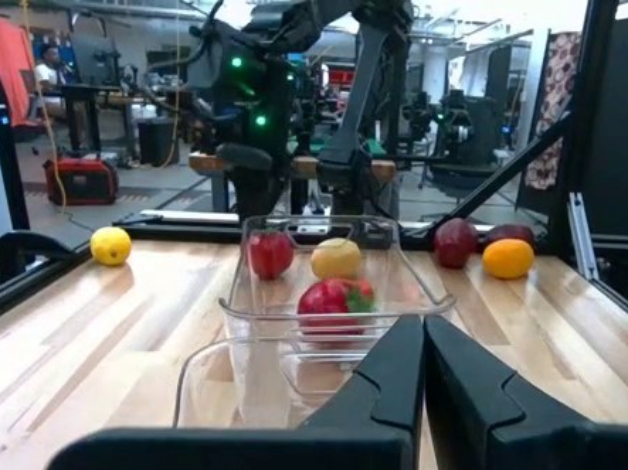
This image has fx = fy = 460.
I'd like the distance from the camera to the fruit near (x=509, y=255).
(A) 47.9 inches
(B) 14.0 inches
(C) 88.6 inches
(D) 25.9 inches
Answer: (D)
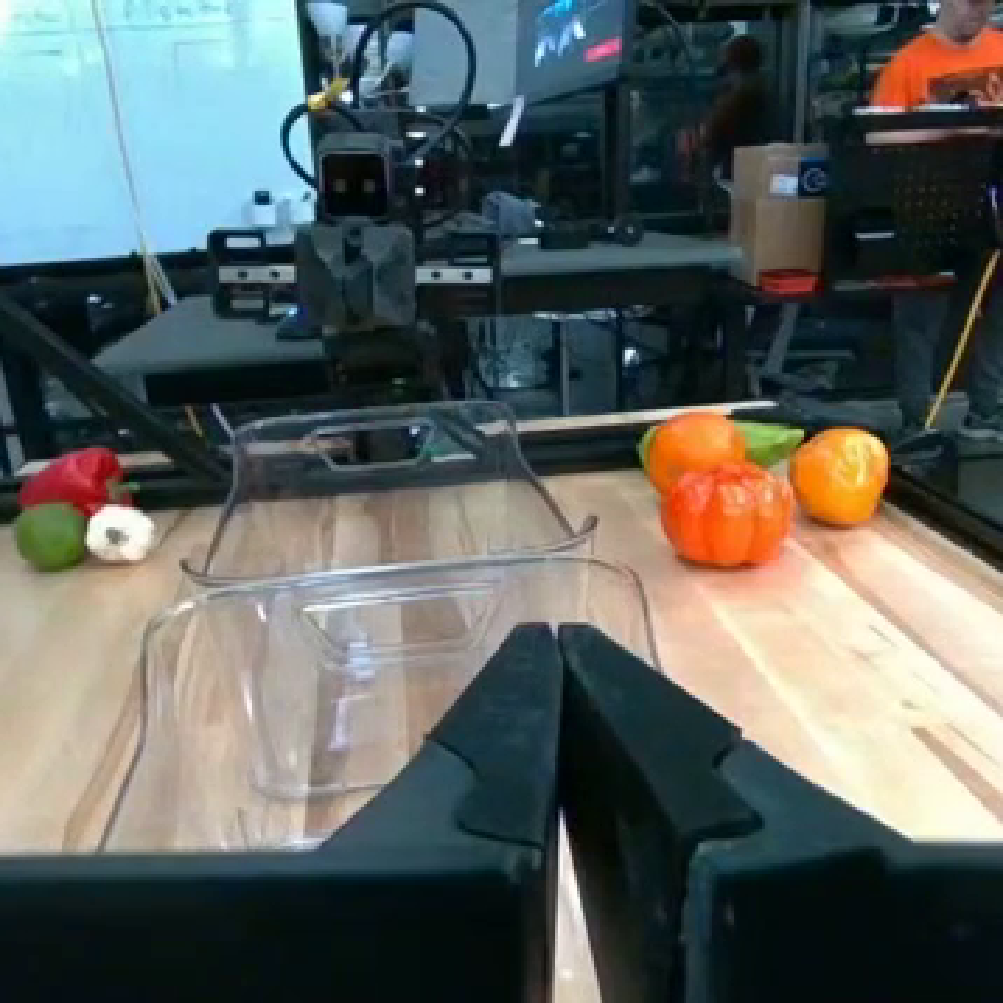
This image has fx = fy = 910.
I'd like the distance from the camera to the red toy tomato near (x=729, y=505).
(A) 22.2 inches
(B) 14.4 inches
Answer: (A)
